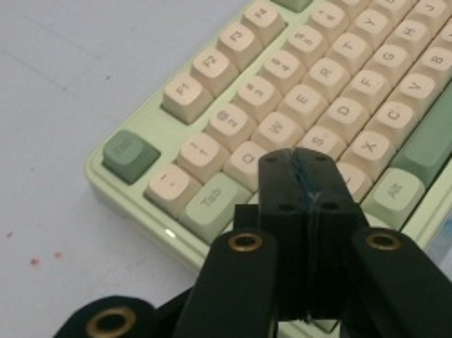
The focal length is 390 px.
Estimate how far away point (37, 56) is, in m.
0.259
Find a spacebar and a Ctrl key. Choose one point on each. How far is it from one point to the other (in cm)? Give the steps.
Spacebar: pixel (422, 158), depth ≈ 15.7 cm
Ctrl key: pixel (131, 156), depth ≈ 16.5 cm
Offset across the image ≈ 12.0 cm
Depth offset = 16.5 - 15.7 = 0.8 cm
Total distance = √(offset across the image² + depth offset²) = √(12.0² + 0.8²) = 12.0 cm
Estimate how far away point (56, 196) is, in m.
0.207
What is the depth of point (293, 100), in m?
0.175
